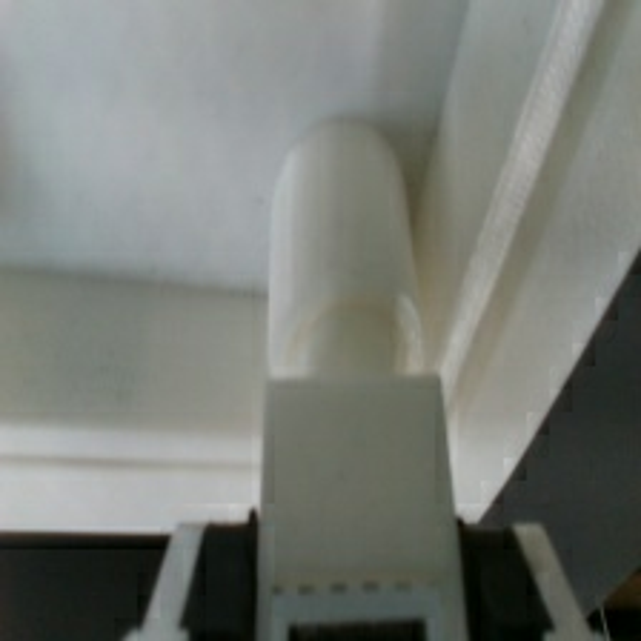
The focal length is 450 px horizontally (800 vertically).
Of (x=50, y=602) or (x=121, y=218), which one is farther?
(x=50, y=602)

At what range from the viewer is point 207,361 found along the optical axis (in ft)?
0.365

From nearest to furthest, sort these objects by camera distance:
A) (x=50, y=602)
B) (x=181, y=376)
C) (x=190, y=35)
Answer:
(x=190, y=35)
(x=181, y=376)
(x=50, y=602)

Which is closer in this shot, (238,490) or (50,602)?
(238,490)

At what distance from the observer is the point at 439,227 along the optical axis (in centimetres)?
9.9

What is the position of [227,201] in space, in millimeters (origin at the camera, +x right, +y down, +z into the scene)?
(-23, -15, 106)

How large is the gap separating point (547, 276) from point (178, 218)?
81mm

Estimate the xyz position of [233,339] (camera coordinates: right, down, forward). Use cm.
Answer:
(-2.3, 0.3, 11.5)

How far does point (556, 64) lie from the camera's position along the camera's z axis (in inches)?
2.60

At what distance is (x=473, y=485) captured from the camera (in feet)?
0.417

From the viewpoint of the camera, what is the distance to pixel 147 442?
0.104m

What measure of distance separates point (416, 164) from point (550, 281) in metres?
0.032

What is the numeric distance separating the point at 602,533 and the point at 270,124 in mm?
211

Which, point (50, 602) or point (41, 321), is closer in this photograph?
point (41, 321)

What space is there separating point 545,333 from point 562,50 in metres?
0.040

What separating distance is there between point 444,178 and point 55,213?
8.8cm

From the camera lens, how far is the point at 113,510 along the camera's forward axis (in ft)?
0.375

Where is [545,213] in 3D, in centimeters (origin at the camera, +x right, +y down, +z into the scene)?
(3.9, -1.0, 8.0)

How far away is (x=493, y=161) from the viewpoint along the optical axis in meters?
0.078

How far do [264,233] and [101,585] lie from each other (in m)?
0.159

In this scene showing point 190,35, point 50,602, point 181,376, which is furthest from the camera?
point 50,602

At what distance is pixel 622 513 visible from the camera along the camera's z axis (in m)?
0.213

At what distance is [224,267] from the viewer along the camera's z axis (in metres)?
0.116
